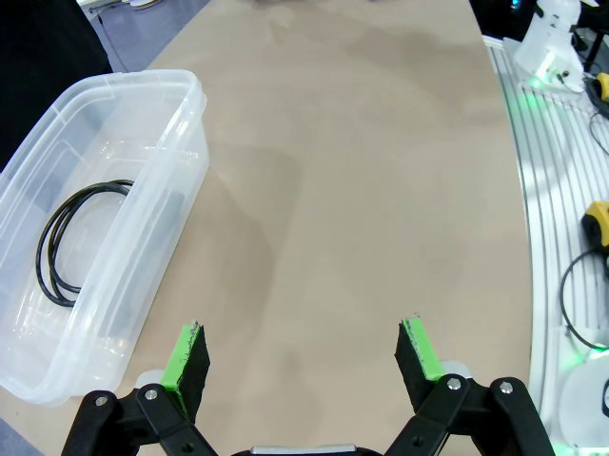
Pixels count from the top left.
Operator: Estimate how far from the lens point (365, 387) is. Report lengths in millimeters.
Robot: 272 millimeters or so.
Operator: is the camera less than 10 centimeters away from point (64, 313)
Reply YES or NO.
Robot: NO.
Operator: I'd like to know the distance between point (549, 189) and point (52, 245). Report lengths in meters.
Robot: Approximately 0.786 meters.
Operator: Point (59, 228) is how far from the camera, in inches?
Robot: Roughly 13.5 inches from the viewpoint.
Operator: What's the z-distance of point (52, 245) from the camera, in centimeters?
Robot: Somewhere near 32.7 centimeters.
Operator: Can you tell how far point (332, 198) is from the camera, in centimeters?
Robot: I'd say 36.4 centimeters.
